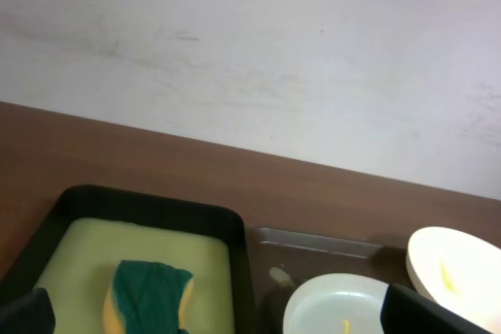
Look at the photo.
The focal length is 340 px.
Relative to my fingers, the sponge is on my left.
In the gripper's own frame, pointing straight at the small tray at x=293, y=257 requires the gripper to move down.
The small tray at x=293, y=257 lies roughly 31.2 cm from the fingertips.
